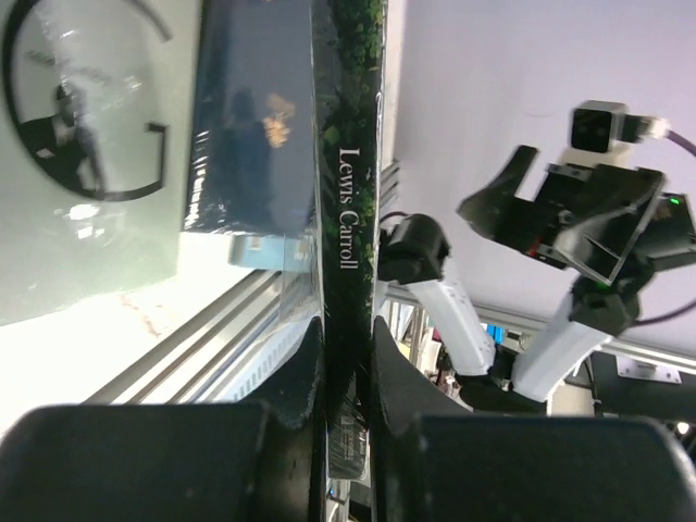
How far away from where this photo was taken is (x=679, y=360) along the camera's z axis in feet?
2.680

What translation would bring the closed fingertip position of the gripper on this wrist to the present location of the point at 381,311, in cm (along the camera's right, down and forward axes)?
(6.1, 8.9, 80.4)

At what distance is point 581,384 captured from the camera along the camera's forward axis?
3.171ft

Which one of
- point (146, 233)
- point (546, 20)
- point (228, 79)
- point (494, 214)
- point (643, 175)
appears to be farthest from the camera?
point (546, 20)

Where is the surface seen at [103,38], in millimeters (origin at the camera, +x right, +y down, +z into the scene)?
(-119, -107, 200)

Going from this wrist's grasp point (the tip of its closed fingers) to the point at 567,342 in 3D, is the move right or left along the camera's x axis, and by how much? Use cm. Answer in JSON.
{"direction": "right", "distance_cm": 27.1}

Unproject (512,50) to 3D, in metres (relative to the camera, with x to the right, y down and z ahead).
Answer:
(0.258, -0.348, 0.689)

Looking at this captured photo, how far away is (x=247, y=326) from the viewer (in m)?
0.423

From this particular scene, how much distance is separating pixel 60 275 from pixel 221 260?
0.159m

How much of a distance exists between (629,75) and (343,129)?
0.754 meters

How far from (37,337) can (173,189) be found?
0.109m

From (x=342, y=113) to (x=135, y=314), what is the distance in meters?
0.255

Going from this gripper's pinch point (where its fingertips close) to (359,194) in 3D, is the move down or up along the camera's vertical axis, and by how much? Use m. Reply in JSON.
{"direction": "up", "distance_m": 0.033}

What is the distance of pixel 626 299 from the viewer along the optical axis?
44.8 centimetres

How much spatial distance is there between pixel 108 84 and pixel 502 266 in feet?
2.584

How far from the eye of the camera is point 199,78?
0.264m

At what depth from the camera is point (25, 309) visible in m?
0.192

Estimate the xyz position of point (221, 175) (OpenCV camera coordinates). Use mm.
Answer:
(-93, -61, 297)

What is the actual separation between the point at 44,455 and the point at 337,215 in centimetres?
6.9

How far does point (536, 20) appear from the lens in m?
0.660

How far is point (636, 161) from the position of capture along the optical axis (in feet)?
2.285

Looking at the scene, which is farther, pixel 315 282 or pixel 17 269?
pixel 315 282

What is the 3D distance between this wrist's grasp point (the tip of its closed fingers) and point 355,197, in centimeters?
6.7

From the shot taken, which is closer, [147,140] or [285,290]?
[147,140]

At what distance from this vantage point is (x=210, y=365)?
14.82 inches

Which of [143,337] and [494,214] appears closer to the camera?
[143,337]

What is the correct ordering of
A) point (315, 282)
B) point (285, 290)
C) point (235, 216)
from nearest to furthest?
point (235, 216) → point (285, 290) → point (315, 282)
